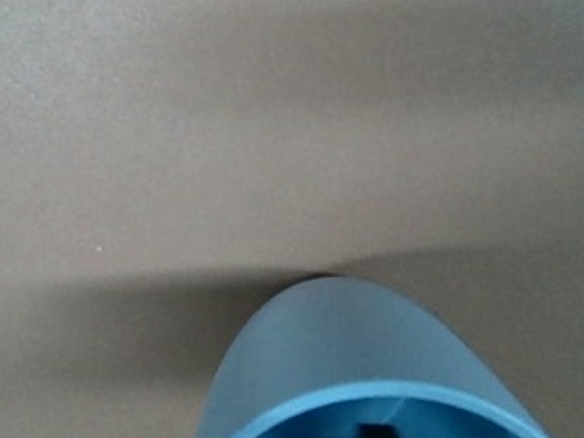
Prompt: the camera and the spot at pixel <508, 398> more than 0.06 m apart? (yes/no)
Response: Yes.

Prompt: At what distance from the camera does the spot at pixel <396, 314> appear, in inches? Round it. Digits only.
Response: 8

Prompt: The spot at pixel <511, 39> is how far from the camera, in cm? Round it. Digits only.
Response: 23

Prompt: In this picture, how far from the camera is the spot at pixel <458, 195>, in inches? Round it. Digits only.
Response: 9

